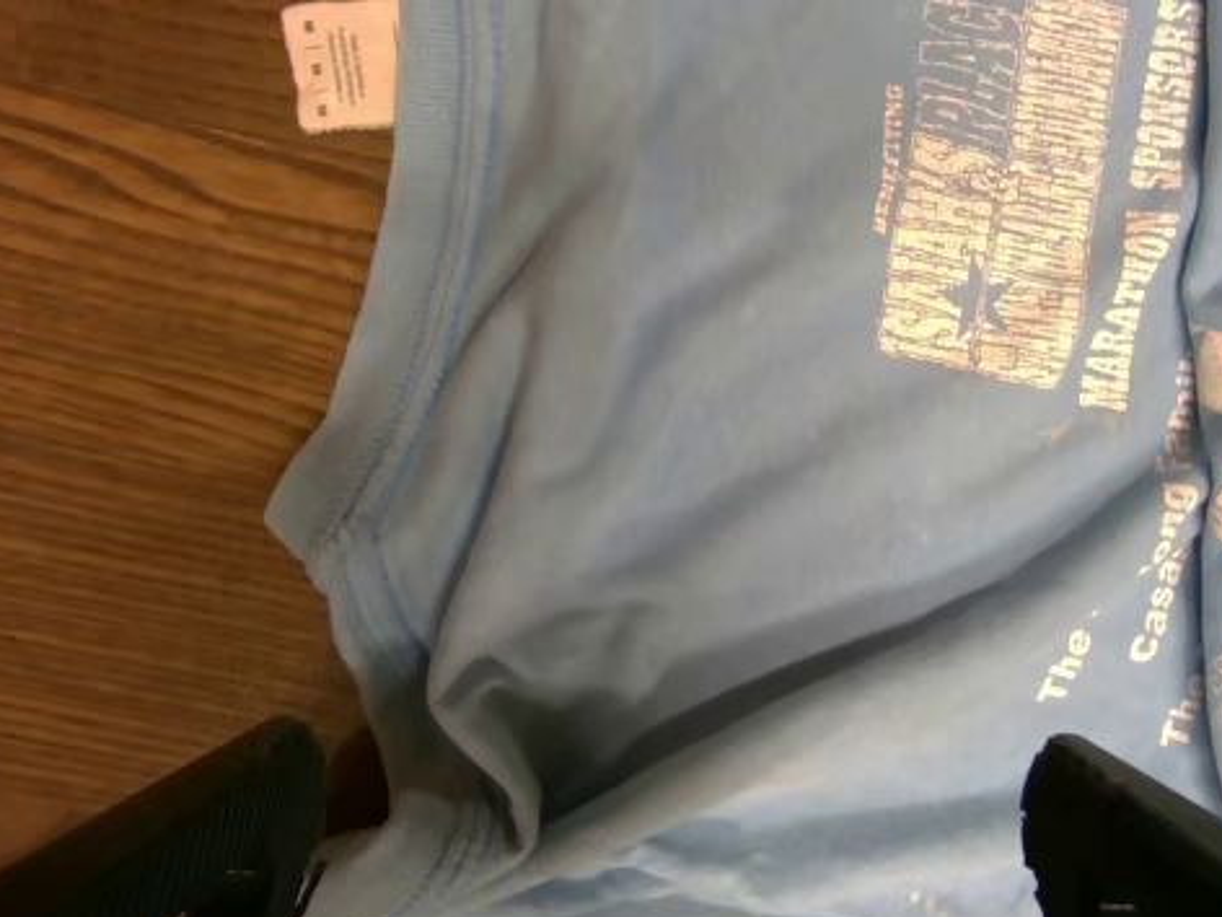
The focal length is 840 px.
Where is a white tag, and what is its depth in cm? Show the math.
Pixel: (353, 102)
Endpoints: (293, 68), (396, 63)
Size in pixels = sqrt((396 - 293)^2 + (68 - 63)^2) = 103 px
Actual size ≈ 2.2 cm
Distance = focal length * actual size / size in pixels = 840 * 2.2 / 103 = 17.9 cm
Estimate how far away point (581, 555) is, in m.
0.205
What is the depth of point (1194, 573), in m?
0.226
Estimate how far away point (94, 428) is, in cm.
18.9
